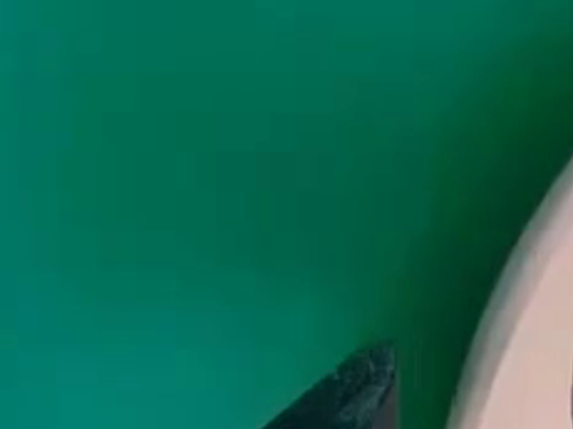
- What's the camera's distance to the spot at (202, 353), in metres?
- About 0.131 metres
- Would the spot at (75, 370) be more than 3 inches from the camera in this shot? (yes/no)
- Yes
